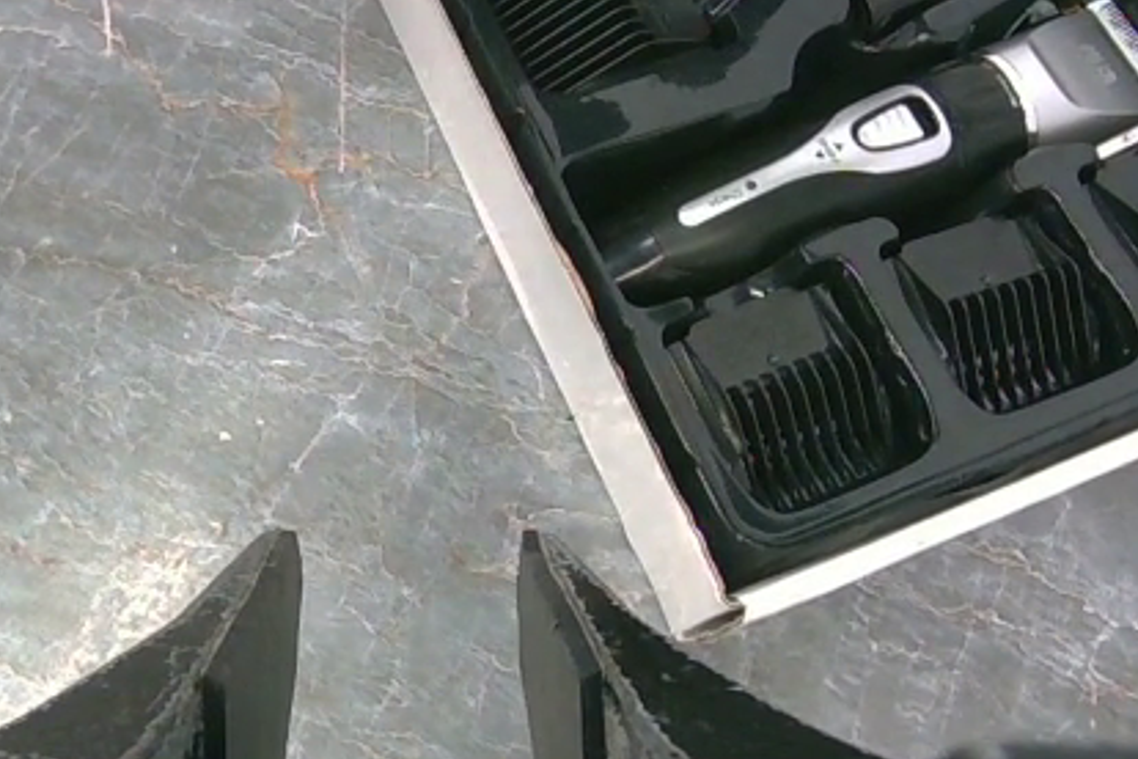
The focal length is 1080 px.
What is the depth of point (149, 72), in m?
0.35
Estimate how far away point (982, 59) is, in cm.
29.4
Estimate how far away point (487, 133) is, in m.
0.29
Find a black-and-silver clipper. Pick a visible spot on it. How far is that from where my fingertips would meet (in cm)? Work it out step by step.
Where the fingertips would meet: pixel (410, 562), depth: about 14.9 cm
Black-and-silver clipper: pixel (1073, 81), depth: about 29.3 cm
Ahead = object depth - fingertip depth = 29.3 - 14.9 = 14.4 cm
Right of the fingertips: about 18.1 cm
Down from the fingertips: about -11.2 cm
Total distance = sqrt(ahead^2 + right^2 + down^2) = sqrt(14.4^2 + 18.1^2 + (-11.2)^2) = 25.7 cm
